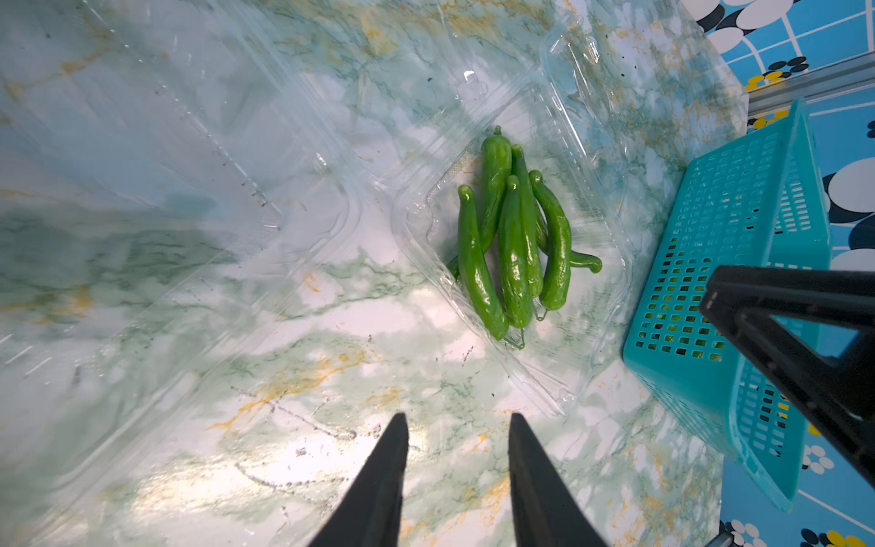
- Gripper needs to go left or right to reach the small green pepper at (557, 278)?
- right
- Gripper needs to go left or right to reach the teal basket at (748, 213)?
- right
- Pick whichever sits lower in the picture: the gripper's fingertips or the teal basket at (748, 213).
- the gripper's fingertips
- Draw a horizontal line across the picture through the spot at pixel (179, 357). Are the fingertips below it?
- yes
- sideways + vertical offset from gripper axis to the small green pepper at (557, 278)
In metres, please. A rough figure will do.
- 0.08 m right, 0.03 m down
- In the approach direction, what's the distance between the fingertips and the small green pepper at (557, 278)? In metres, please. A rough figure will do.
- about 0.13 m
